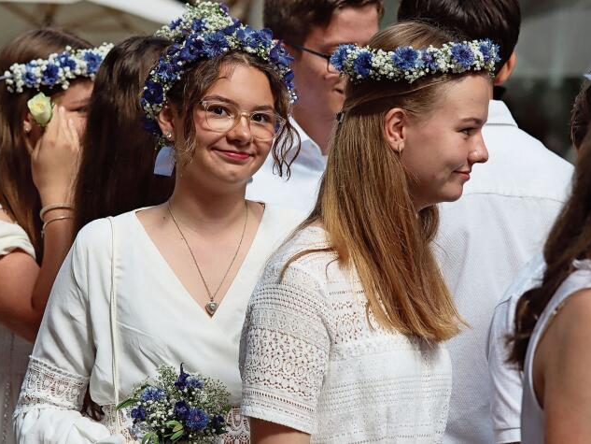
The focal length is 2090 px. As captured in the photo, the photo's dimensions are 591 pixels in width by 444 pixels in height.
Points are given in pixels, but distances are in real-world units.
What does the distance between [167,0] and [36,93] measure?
9868 mm

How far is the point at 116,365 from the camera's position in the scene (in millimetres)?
5509

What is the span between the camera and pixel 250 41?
591 cm

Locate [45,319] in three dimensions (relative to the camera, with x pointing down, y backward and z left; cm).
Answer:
(27, -572, 68)

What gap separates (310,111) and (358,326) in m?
3.57

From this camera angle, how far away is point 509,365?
5014mm

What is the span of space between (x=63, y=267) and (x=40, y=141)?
1.40 m

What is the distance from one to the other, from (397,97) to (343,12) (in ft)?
9.47

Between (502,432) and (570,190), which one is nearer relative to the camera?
(570,190)

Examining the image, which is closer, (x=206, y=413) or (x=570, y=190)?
(x=570, y=190)

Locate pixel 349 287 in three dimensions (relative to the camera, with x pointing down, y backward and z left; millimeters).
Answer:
(149, -4787, -124)

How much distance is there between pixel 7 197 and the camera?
721cm

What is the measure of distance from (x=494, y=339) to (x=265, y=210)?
904 millimetres

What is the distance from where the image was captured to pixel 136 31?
1572 cm

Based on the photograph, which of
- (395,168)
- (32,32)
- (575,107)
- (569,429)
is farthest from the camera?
(32,32)

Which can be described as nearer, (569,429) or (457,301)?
(569,429)

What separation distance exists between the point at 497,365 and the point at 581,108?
785mm

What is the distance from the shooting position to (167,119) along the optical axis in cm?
601

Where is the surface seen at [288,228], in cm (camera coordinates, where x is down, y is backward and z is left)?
(2, -611, 2)

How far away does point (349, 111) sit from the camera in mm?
5318

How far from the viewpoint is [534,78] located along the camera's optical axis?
17485 millimetres

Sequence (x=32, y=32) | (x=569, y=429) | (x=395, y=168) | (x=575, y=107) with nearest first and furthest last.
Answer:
1. (x=569, y=429)
2. (x=395, y=168)
3. (x=575, y=107)
4. (x=32, y=32)

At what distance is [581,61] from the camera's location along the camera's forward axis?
16153 millimetres
